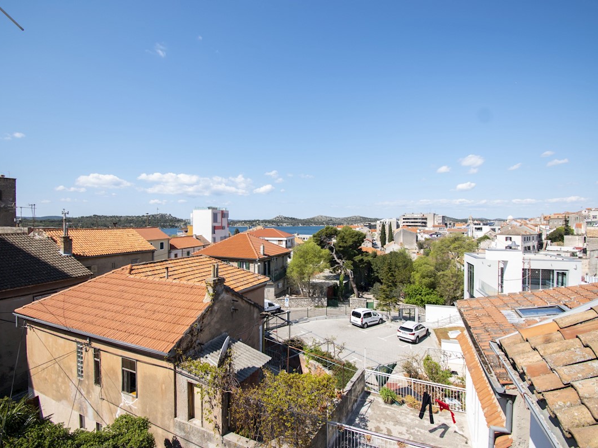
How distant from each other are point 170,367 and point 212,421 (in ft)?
5.43

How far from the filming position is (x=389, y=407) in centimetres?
1099

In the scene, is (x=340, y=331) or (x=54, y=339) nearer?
(x=54, y=339)

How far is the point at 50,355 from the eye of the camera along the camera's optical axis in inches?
408

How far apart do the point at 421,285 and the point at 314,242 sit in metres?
13.4

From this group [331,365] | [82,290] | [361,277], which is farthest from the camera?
[361,277]

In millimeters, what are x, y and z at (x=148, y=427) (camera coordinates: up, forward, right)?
(-5290, 8304, -3908)

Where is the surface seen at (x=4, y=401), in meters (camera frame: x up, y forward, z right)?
(-4.29, 7.62, -7.08)

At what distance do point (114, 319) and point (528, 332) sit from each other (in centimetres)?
1013

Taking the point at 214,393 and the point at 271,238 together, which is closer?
the point at 214,393

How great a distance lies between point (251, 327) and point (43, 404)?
7.25m

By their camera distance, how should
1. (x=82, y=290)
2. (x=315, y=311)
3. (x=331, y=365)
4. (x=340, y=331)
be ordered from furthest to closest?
(x=315, y=311)
(x=340, y=331)
(x=331, y=365)
(x=82, y=290)

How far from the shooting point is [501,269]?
71.1ft

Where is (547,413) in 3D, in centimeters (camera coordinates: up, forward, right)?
(-176, 304, 231)

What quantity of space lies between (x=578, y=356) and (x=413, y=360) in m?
14.5

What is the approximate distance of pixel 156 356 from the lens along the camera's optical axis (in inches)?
320

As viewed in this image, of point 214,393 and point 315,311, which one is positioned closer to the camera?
point 214,393

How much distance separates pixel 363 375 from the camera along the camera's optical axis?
1169cm

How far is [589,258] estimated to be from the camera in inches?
1612

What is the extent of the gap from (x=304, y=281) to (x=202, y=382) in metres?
29.5

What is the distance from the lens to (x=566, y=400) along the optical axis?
2.78 m

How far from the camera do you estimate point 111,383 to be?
8.98m

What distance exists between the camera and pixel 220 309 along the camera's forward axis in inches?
375
